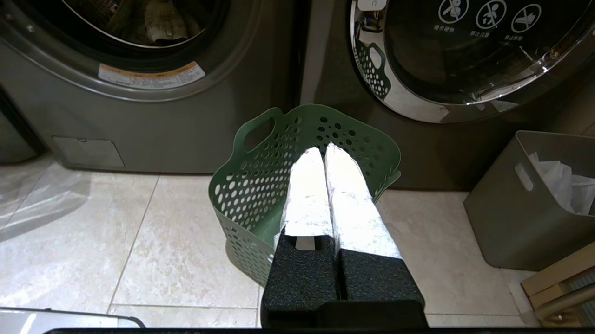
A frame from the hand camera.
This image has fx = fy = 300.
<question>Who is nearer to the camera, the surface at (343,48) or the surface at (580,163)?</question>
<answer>the surface at (343,48)</answer>
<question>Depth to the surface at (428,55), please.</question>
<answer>62.9 cm</answer>
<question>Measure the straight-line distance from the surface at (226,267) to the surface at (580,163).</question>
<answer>101.0 cm</answer>
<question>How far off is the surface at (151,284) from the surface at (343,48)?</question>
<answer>69.7 cm</answer>
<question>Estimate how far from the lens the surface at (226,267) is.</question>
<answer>75.7 cm</answer>
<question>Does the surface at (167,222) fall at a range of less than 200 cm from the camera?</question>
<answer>yep</answer>
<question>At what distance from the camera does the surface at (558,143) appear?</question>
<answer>78.3 cm</answer>
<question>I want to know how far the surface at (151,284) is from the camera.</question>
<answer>71.5 cm</answer>
